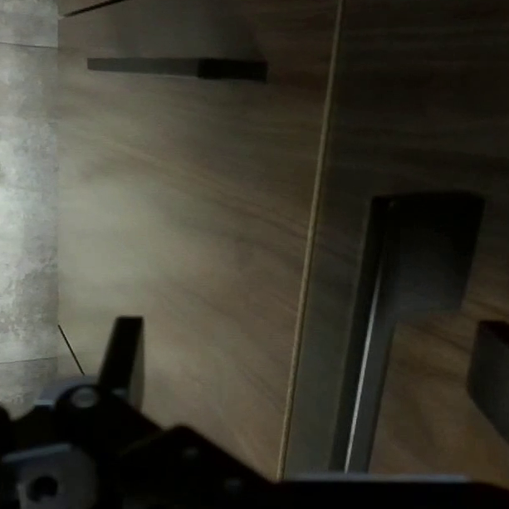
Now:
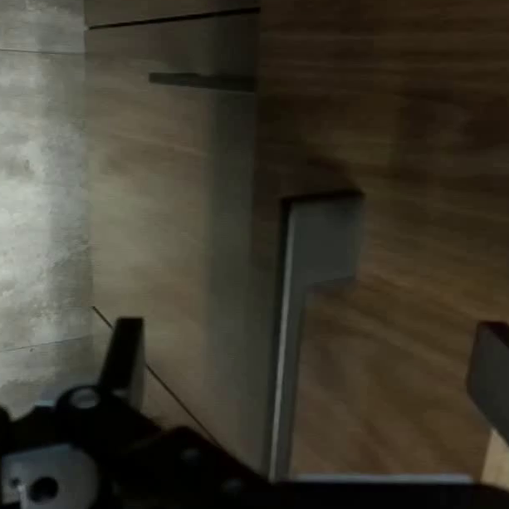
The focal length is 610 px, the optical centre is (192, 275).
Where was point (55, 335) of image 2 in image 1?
[23, 352]
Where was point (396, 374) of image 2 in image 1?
hidden
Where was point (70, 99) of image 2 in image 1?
[49, 98]
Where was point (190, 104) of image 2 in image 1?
[137, 95]
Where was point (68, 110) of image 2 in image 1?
[46, 109]
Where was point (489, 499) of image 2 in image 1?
on the gripper
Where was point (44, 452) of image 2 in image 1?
on the gripper
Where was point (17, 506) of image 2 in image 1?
on the gripper
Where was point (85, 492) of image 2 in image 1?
on the gripper
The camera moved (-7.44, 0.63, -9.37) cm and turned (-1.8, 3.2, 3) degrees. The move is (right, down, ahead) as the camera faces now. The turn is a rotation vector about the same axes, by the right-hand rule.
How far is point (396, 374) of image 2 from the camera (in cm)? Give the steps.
Same point in image 1: hidden, so can't triangulate
Depth ≈ 23.1 cm
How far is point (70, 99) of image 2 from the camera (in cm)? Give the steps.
Same point in image 1: (49, 98)
Lens distortion: small
With the camera's turn undone = (49, 98) rotated by (1.8, -3.2, -3) degrees = (1, 83)
Shift in x = 1 − 70 = -69 px
Pixels from centre = 1 − 192 = -191 px
Depth = (focal length × move right − pixels from centre × move ahead) ÷ shift = (610 × (-7.44) − (-191) × (-9.37)) ÷ (-69) = (-4538.4 − 1789.67) ÷ (-69) = -6328.07 ÷ (-69) = 91.7 cm
